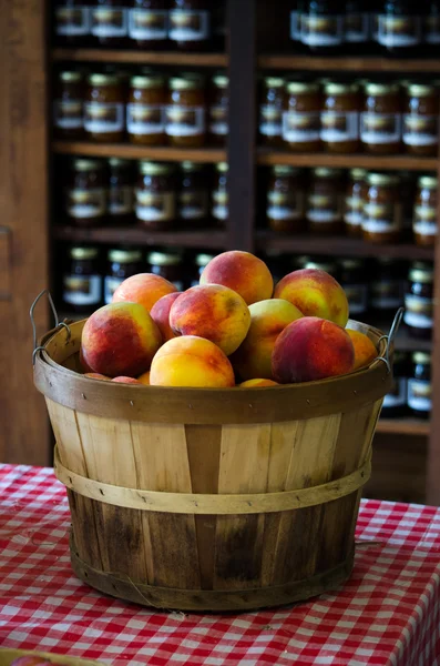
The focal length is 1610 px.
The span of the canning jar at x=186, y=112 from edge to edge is 0.07 metres.
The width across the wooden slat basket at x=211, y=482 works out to 0.30 metres.
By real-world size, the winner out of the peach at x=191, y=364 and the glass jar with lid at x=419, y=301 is the glass jar with lid.
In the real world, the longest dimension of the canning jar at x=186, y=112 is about 0.12 metres.
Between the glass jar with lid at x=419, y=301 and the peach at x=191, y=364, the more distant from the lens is the glass jar with lid.
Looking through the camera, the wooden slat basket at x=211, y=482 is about 1.56 metres away.
